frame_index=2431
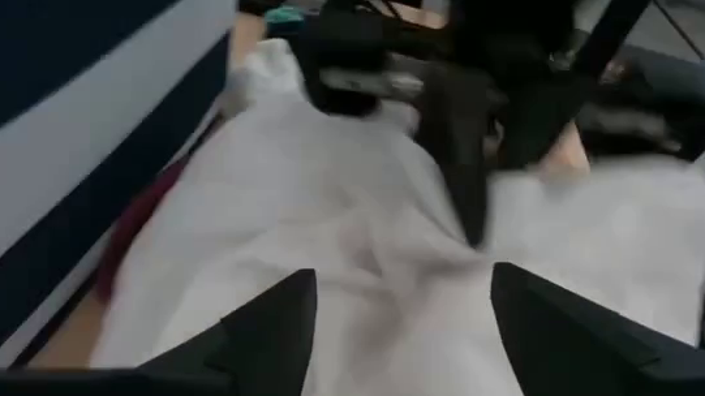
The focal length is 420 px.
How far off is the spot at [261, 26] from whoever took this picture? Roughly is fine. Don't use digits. five hundred ninety-two millimetres
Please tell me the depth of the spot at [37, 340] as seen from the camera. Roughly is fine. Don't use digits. two hundred sixty-seven millimetres
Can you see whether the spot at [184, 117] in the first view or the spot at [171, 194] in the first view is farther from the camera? the spot at [184, 117] in the first view
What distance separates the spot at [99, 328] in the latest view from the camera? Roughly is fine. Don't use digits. two hundred eighty-seven millimetres
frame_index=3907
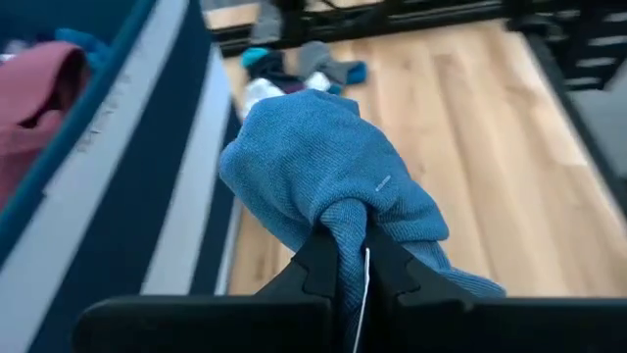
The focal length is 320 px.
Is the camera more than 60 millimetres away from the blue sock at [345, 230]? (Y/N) Y
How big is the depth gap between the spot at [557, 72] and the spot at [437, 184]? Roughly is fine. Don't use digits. sixty-one millimetres
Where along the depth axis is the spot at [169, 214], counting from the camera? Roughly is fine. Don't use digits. two hundred thirty-six millimetres
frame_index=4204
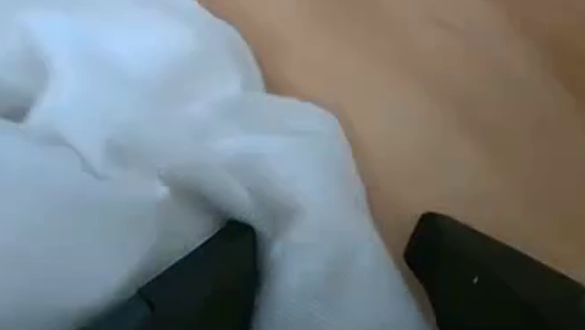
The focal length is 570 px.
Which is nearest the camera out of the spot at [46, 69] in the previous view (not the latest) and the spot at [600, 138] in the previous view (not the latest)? the spot at [46, 69] in the previous view (not the latest)
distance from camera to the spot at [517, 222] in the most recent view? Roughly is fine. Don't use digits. ninety-six millimetres
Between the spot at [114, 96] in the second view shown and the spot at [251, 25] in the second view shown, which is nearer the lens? the spot at [114, 96] in the second view shown
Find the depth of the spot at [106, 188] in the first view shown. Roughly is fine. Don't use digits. two hundred eighty millimetres
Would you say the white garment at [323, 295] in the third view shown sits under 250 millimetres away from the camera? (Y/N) Y
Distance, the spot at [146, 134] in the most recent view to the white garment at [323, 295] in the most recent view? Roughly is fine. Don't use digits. forty-eight millimetres
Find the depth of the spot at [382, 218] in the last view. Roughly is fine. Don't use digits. one hundred five millimetres
